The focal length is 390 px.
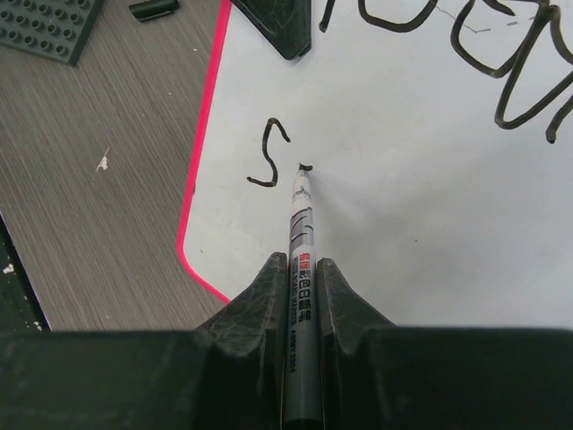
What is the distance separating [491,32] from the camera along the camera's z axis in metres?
0.128

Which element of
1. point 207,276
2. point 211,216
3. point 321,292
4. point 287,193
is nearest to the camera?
point 321,292

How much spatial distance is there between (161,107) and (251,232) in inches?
6.72

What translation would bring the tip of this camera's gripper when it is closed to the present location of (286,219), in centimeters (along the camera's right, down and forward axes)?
(-0.7, -1.8, 7.2)

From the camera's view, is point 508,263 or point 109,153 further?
point 109,153

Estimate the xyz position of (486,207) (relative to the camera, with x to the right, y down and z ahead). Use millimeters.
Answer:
(84, -3, 156)

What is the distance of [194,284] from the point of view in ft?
1.041

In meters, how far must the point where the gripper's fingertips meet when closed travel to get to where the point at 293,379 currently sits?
0.060

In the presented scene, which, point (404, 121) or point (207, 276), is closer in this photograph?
point (404, 121)

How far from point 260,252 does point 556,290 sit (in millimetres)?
159

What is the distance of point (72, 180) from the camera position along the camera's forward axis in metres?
0.345

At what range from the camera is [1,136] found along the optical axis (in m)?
0.360

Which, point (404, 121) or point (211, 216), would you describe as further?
point (211, 216)

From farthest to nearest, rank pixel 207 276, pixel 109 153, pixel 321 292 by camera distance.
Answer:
pixel 109 153, pixel 207 276, pixel 321 292

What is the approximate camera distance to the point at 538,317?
0.543ft

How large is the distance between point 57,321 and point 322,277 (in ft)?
0.970

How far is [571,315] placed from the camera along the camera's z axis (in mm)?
157

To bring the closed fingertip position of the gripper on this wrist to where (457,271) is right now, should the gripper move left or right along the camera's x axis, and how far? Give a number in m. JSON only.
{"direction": "right", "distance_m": 0.074}

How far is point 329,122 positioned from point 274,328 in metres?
0.118

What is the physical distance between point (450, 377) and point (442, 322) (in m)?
0.182

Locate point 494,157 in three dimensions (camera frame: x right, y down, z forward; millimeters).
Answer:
(81, -23, 146)

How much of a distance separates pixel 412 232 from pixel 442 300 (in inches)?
1.57

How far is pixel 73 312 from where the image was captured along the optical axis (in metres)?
0.326

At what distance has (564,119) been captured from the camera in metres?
0.128

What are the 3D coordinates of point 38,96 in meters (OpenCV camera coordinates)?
(-0.223, -0.107, 0.363)

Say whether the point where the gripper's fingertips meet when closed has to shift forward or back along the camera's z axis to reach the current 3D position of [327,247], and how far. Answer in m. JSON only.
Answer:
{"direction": "forward", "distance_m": 0.065}

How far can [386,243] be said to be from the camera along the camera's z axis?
19.1 centimetres
